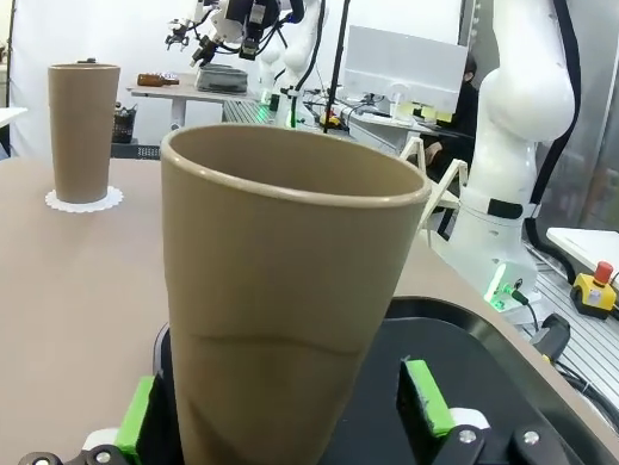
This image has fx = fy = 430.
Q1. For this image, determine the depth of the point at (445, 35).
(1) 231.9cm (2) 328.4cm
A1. (2) 328.4cm

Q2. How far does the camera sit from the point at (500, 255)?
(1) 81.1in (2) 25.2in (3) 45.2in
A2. (2) 25.2in

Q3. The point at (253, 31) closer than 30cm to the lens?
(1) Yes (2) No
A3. (2) No

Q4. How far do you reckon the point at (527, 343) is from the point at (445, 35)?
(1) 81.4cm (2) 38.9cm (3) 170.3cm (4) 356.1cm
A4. (4) 356.1cm

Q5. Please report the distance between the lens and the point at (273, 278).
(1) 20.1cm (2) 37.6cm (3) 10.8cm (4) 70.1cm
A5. (3) 10.8cm

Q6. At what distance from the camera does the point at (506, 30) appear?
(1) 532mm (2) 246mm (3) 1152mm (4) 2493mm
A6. (1) 532mm

